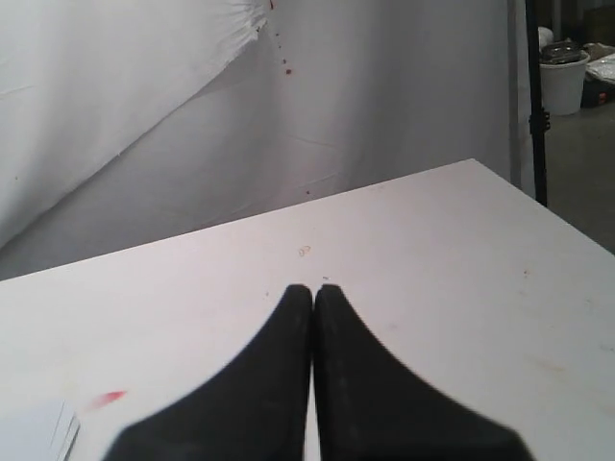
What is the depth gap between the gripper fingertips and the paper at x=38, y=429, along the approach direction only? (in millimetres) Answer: 209 millimetres
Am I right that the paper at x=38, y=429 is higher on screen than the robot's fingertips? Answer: no
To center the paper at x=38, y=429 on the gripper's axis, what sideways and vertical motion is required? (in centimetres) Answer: left 22.1 centimetres, then down 23.5 centimetres
